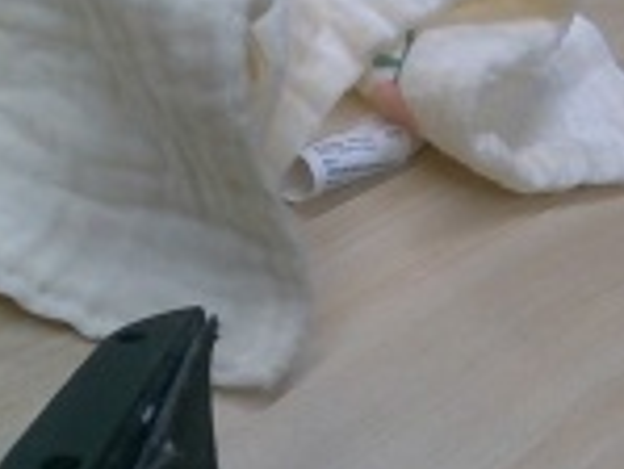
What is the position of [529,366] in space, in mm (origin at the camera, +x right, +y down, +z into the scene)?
(46, 28, 185)

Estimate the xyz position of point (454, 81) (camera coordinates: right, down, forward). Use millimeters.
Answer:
(32, -33, 201)

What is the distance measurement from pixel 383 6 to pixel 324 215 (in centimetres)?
4.9

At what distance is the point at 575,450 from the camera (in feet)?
0.565

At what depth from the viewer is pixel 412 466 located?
0.540 feet

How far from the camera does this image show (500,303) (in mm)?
194

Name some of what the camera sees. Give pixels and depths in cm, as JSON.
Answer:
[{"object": "small tube", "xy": [349, 157], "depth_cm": 21.3}]

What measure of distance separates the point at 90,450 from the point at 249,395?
100 mm

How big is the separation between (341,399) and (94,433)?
3.99 inches

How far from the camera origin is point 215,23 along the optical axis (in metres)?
0.154

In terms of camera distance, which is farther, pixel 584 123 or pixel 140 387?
pixel 584 123

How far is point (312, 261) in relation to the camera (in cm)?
19.4

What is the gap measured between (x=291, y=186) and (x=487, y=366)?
0.199 ft

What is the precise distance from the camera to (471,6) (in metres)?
0.212

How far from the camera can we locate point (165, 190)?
17.7cm

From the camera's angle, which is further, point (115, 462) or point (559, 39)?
point (559, 39)

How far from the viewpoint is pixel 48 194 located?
7.22 inches

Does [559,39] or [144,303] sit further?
[559,39]
